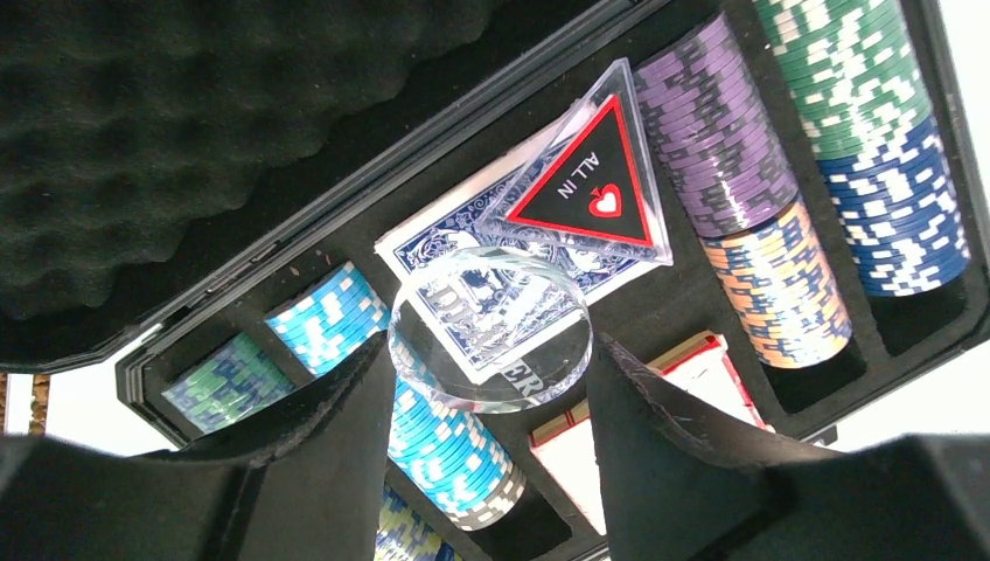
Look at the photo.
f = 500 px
the triangular marker at (x=579, y=201) approach-axis distance ahead of gripper: 0.047 meters
required lateral move for the triangular marker at (x=579, y=201): Right
